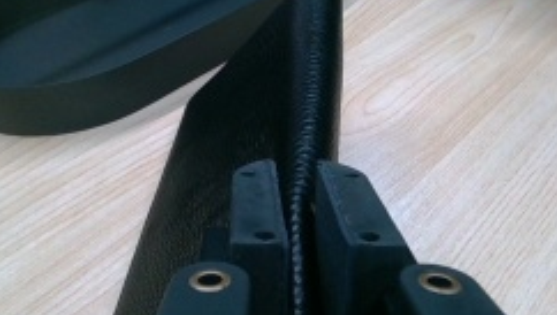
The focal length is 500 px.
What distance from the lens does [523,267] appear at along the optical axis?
190mm

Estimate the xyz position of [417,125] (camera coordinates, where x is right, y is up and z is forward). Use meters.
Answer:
(0.068, 0.016, 0.253)

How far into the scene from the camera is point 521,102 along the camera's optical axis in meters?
0.264

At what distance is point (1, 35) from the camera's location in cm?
33.3

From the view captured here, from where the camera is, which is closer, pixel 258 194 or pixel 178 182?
pixel 258 194

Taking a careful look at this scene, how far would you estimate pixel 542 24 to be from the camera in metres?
0.323

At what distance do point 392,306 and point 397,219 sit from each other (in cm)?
13.8

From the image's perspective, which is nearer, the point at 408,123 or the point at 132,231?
the point at 132,231

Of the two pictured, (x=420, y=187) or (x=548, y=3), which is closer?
(x=420, y=187)

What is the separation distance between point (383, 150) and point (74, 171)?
5.83 inches

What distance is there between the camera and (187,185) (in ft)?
0.611

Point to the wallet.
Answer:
[265, 118]

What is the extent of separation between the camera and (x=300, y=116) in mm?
144

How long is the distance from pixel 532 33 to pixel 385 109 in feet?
0.399

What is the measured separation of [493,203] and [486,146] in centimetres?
3.7

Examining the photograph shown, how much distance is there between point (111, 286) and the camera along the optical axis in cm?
18.7

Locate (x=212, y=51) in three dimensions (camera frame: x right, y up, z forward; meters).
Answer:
(-0.038, 0.061, 0.290)

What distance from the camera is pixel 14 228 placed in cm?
20.9
